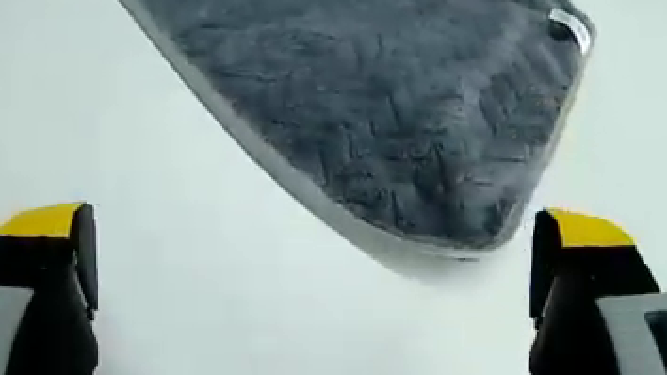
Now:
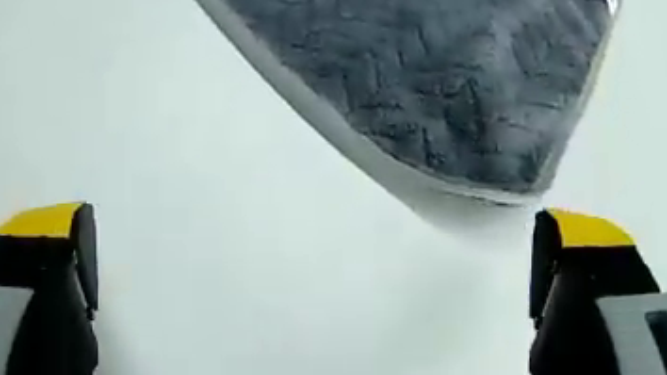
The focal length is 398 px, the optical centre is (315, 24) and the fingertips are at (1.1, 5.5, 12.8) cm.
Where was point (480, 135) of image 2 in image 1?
[446, 195]
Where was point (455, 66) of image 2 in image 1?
[422, 132]
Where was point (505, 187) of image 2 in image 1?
[469, 241]
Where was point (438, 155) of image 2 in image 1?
[406, 217]
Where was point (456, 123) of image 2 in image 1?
[424, 185]
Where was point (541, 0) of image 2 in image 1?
[510, 50]
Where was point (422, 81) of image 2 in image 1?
[392, 148]
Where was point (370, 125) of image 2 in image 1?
[344, 193]
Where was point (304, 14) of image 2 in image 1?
[280, 90]
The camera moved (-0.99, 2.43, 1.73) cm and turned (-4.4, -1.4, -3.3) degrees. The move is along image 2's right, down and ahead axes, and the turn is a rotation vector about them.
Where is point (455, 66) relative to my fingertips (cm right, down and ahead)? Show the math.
In image 1: (422, 132)
Lens distortion: too large to triangulate
Depth ≈ 18.8 cm
Right of the camera ≈ 6.9 cm
Down from the camera ≈ 2.1 cm
From the fingertips = (right, down, depth) - fingertips = (6.9, 2.1, 18.8) - (1.1, 5.5, 12.8) = (5.8, -3.4, 6.0) cm
Between the fingers? no
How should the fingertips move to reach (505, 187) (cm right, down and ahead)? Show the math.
In image 1: (469, 241)
Lens distortion: too large to triangulate
Depth ≈ 14.0 cm
Right of the camera ≈ 7.8 cm
Down from the camera ≈ 6.7 cm
From the fingertips = (right, down, depth) - fingertips = (7.8, 6.7, 14.0) - (1.1, 5.5, 12.8) = (6.7, 1.2, 1.2) cm
Between the fingers? no
